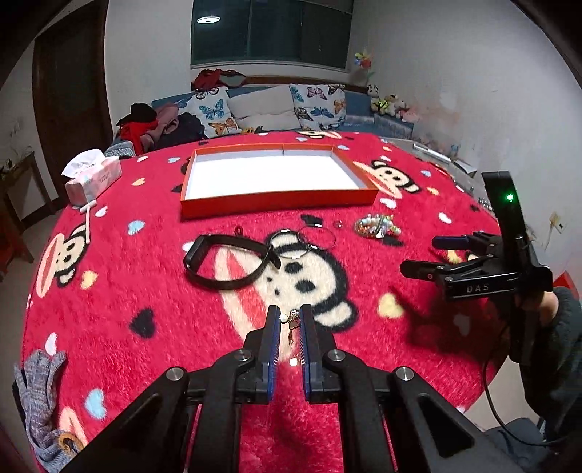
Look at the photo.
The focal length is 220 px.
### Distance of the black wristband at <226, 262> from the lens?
Close to 10 in.

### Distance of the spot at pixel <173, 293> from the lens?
Close to 8 in.

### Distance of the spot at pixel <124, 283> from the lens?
Close to 8 in.

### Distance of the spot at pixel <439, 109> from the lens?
Close to 59 in.

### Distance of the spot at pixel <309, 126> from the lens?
Close to 70 in.

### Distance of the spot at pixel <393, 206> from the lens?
Close to 14 in.

